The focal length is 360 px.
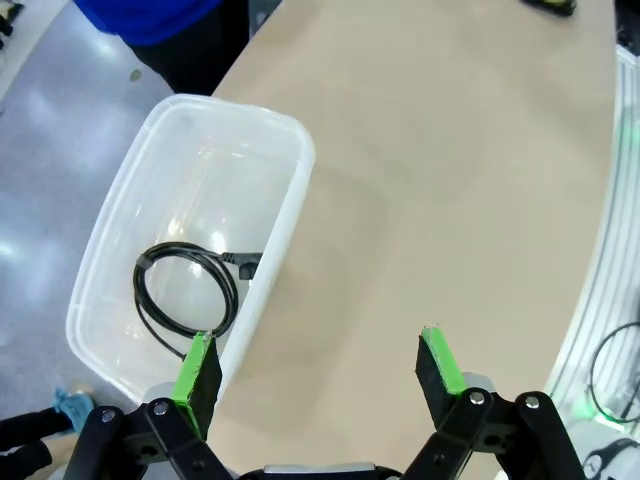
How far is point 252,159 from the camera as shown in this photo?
461 mm

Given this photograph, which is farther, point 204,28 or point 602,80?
point 204,28

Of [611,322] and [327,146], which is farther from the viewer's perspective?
[611,322]

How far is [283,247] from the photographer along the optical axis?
1.411ft

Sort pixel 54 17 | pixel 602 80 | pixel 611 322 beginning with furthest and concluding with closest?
pixel 54 17 > pixel 611 322 > pixel 602 80

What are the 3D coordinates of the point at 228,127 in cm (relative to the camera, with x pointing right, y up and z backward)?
(-10.7, 14.2, -40.6)

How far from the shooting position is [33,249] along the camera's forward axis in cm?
159.3

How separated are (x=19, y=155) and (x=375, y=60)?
2.455 meters

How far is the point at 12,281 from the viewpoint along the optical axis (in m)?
1.588

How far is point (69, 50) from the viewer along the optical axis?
6.153 ft

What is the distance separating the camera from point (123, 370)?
14.63 inches

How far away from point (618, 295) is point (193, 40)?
39.32 inches

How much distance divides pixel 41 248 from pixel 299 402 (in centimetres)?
191.2

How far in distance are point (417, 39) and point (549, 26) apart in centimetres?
26.8

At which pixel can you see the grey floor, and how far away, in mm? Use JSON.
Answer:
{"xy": [39, 150], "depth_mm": 1723}

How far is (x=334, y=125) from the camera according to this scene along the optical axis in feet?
1.548

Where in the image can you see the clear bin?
(290, 191)

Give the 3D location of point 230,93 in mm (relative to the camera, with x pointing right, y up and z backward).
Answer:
(-133, 232, -505)

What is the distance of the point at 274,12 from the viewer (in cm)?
52.8
